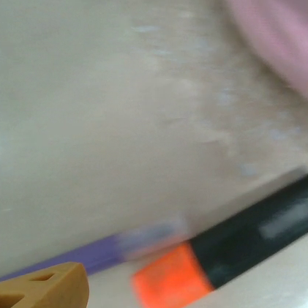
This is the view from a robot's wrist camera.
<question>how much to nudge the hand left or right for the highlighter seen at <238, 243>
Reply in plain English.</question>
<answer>Seen from the wrist camera, the highlighter seen at <238, 243> is offset from the fingertips by 1.8 cm to the right.</answer>
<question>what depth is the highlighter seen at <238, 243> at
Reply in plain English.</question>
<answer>In this image, the depth of the highlighter seen at <238, 243> is roughly 13.2 cm.</answer>
